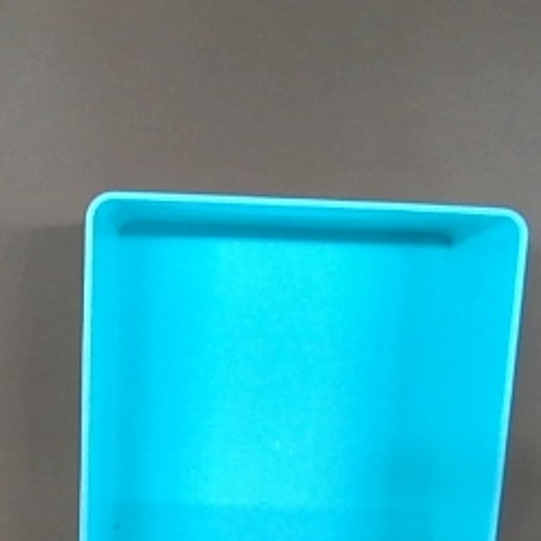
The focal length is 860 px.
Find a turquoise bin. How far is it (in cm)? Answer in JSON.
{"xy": [299, 361], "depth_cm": 56.7}
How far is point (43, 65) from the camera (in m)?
0.541
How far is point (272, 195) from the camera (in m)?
0.554
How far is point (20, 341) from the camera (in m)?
0.570
